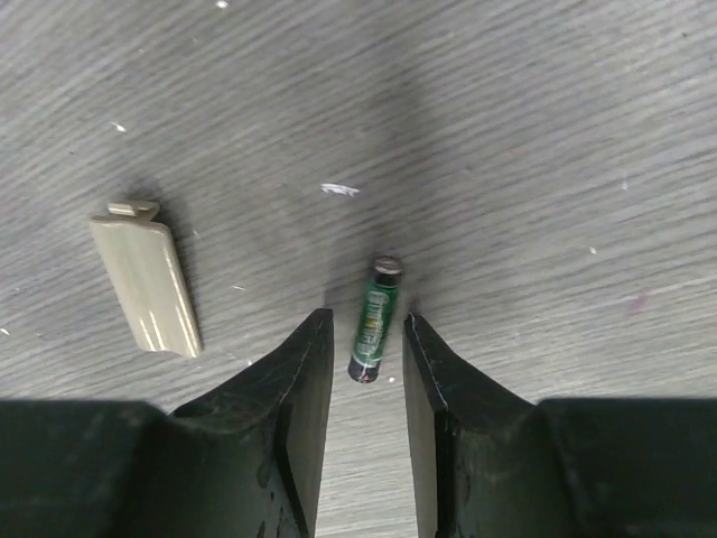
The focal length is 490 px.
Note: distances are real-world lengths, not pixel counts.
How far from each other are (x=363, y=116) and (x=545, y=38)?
4.4cm

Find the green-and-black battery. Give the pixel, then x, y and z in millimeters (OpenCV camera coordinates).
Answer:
[379,303], at (6, 10, 141)

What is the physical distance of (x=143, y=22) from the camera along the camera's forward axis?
0.12 m

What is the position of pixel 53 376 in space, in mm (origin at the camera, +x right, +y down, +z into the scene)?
(-120, 42, 193)

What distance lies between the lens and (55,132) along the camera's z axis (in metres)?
0.14

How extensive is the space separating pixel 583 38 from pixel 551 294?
67 mm

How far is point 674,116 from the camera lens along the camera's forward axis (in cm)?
10.8

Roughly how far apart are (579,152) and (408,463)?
0.428 ft

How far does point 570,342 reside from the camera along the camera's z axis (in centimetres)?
14.4

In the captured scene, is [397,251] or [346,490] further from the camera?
[346,490]

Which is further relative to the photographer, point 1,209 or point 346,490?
point 346,490

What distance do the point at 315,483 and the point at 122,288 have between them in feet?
0.29

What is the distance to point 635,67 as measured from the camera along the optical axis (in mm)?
104

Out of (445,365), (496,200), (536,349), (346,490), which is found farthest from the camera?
(346,490)

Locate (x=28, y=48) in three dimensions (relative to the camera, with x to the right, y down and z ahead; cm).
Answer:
(-8.4, -5.6, 12.5)

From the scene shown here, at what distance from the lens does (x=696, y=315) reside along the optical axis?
13.3 cm

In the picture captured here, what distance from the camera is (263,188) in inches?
5.32

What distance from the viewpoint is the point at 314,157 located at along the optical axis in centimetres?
12.8
